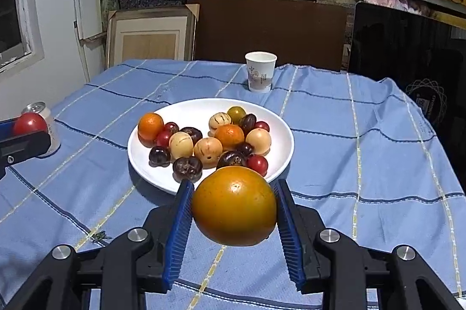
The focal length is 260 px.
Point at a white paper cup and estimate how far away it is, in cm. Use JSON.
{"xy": [260, 70], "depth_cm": 58.1}
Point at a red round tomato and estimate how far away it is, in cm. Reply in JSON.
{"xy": [29, 124], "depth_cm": 14.9}
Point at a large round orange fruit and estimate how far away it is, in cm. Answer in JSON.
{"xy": [233, 205], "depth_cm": 10.0}
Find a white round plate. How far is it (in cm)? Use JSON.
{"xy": [281, 147], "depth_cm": 40.0}
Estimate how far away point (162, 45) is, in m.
1.469
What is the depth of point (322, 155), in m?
0.414
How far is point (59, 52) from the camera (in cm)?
127.7
